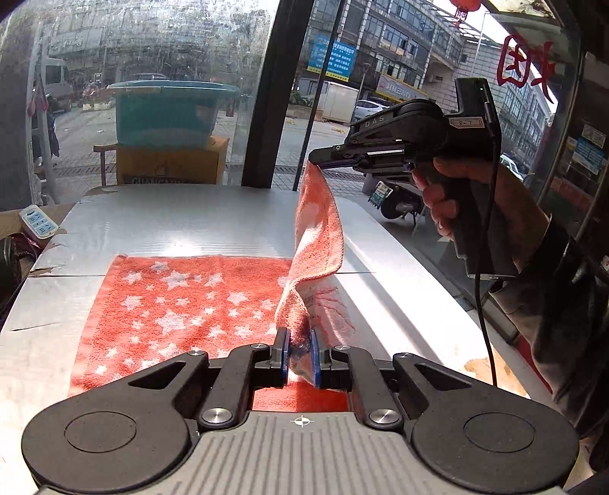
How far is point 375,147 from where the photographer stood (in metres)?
0.240

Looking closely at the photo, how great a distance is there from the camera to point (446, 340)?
1.187ft

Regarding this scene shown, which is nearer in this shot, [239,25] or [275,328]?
[275,328]

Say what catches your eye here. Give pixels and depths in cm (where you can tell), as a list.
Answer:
- white power strip (38,221)
- silver table (183,225): 45.4 cm
- red towel (183,305): 30.3 cm
- dark door post (278,91): 53.3 cm
- teal tub (168,114): 53.1 cm
- dirty glass window (152,57)

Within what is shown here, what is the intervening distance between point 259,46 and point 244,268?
496 mm

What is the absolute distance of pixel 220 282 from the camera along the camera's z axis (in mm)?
348

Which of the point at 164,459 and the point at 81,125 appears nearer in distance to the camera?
the point at 164,459

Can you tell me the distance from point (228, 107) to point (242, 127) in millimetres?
63

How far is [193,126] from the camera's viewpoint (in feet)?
1.885

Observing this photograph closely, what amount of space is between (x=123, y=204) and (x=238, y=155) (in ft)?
1.013

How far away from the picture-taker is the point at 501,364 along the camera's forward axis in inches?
13.57

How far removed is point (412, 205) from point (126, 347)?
2784 mm

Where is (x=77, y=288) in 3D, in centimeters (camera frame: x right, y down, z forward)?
(-28.8, 2.8, 28.2)

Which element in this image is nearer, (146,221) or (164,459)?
(164,459)

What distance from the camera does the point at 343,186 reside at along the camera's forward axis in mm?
3470

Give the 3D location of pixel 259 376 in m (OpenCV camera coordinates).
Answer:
(-0.015, 0.040, 0.098)

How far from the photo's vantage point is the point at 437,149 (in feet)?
0.687

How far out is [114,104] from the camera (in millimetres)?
452
